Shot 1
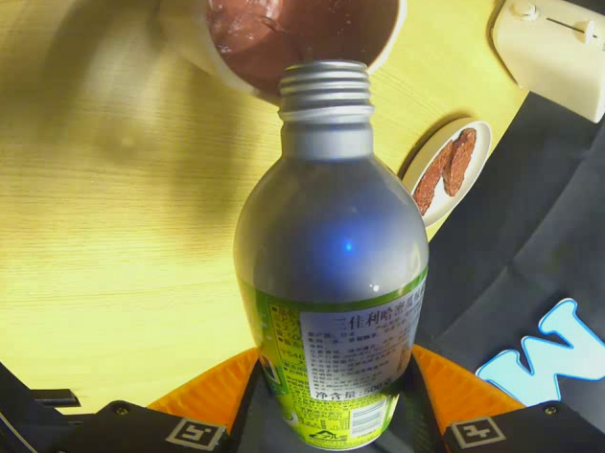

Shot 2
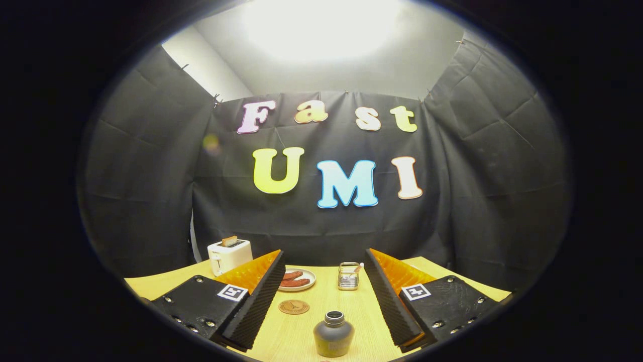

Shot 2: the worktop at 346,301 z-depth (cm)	38.7
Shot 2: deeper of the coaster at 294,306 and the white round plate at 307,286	white round plate
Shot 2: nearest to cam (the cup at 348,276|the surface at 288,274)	cup at 348,276
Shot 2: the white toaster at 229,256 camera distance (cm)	49.1
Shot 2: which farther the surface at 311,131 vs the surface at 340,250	surface at 311,131
